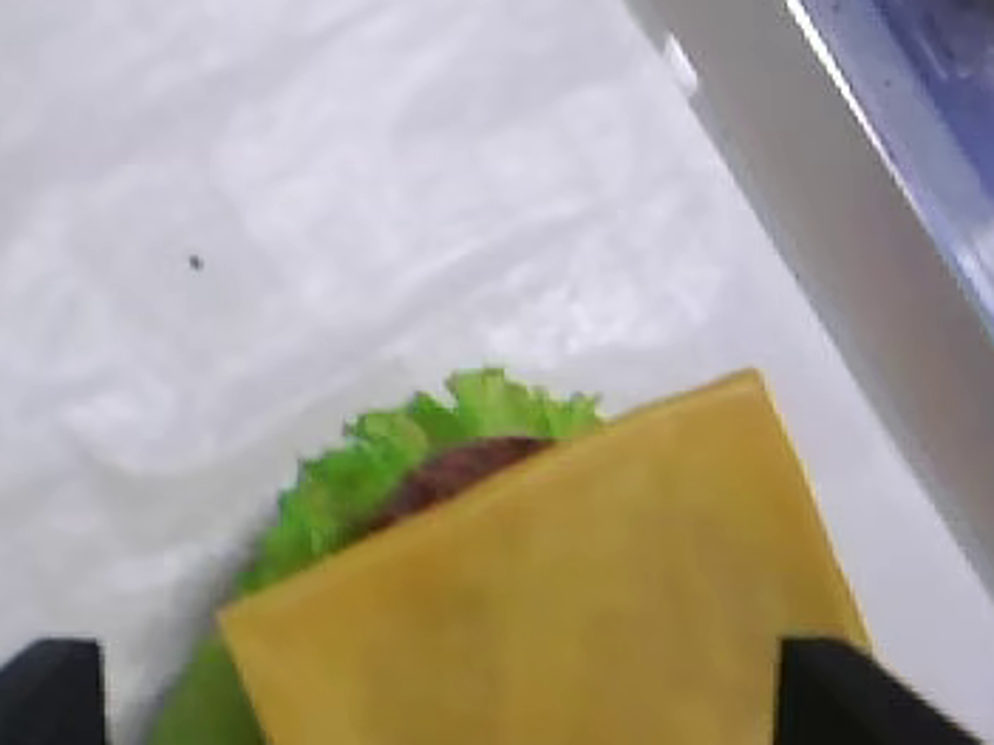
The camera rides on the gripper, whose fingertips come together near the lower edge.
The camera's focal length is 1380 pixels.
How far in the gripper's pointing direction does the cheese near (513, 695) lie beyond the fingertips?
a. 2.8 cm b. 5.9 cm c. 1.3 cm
b. 5.9 cm
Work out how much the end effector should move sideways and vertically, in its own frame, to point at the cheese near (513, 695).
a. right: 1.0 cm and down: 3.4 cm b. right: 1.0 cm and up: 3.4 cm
a. right: 1.0 cm and down: 3.4 cm
